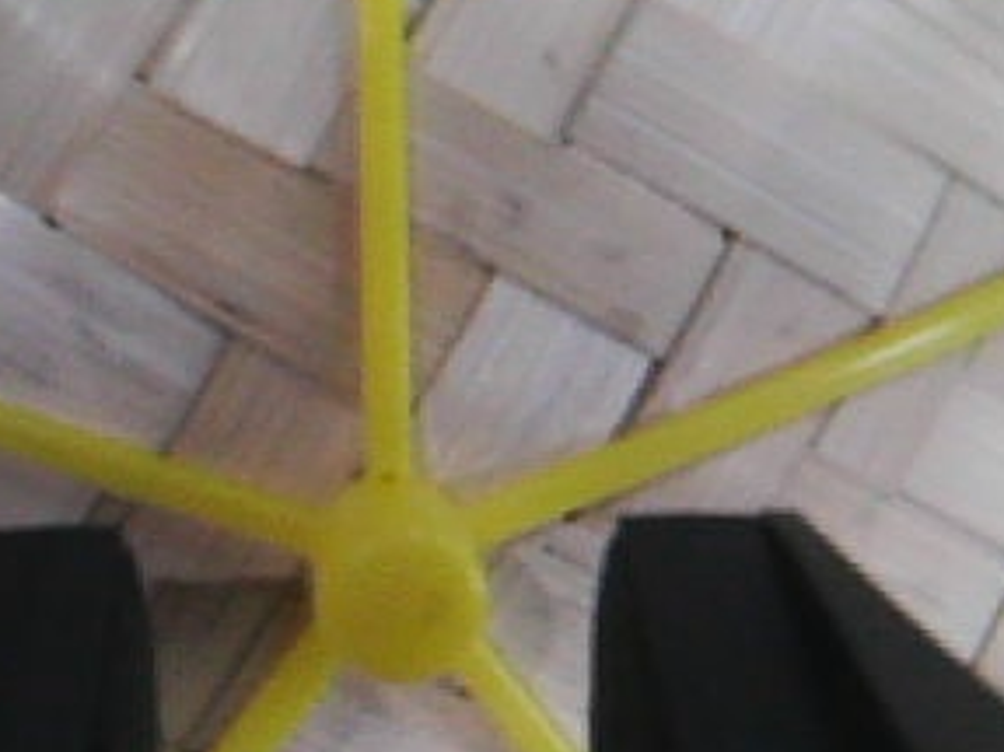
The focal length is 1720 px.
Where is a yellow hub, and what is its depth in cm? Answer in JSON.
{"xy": [404, 610], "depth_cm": 14.2}
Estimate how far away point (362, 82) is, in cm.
15.0
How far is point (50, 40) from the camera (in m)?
0.152
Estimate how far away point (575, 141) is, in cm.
15.2
